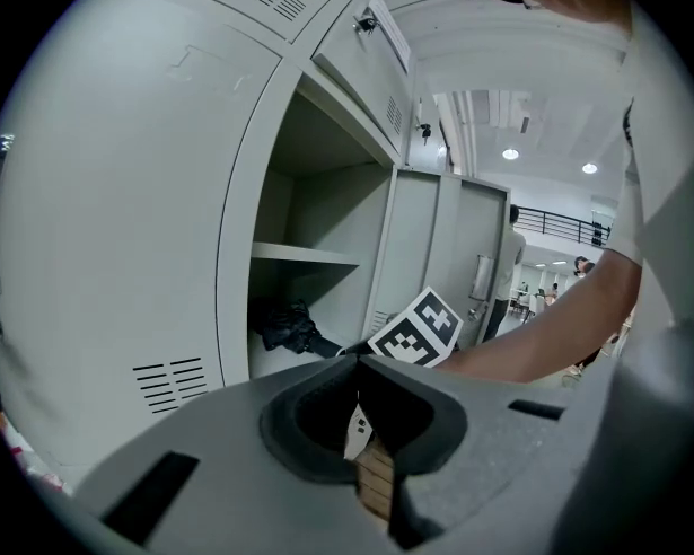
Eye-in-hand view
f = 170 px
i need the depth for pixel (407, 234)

12.9 in

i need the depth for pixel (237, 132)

4.1 in

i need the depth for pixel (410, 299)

13.2 in

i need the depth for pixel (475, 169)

160.2 in

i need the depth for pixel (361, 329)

15.1 in

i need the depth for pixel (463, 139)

122.1 in

